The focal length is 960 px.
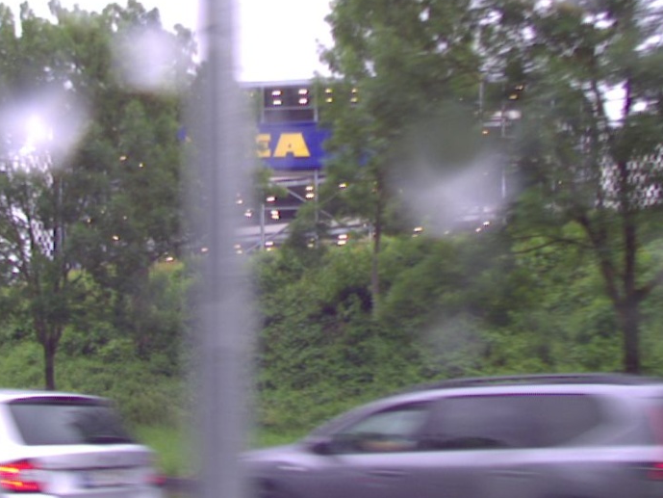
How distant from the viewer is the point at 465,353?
2534 centimetres

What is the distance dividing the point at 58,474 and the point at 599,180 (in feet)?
40.4

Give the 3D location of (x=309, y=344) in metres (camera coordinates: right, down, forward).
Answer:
(-0.73, 2.77, 28.72)

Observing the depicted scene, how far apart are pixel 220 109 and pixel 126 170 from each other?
22.1 m

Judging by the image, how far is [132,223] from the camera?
21224 mm

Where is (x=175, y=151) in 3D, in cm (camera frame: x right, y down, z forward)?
(-45, -27, 272)

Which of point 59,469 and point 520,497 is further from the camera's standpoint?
point 520,497

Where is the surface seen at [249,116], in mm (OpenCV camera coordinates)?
(-229, -344, 2640)

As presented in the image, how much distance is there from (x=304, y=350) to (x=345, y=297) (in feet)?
7.40

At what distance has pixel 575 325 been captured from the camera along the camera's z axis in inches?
964

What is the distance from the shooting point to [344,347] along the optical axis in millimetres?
28178

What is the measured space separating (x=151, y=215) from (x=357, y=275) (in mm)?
8677

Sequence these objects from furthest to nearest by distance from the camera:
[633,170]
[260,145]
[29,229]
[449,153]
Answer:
[29,229], [633,170], [449,153], [260,145]

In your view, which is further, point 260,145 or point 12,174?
point 12,174

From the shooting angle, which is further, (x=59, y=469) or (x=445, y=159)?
(x=445, y=159)

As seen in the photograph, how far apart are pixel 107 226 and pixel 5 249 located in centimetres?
260

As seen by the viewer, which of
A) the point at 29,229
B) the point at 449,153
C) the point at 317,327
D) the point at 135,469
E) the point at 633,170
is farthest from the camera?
the point at 317,327

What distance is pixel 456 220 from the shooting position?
1493 cm

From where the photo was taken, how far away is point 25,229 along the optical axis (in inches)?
950

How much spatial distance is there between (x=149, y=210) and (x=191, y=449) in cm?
1784

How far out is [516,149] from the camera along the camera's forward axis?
15.5m

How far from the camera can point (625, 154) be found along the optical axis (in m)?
15.2

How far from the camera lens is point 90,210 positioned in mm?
25575
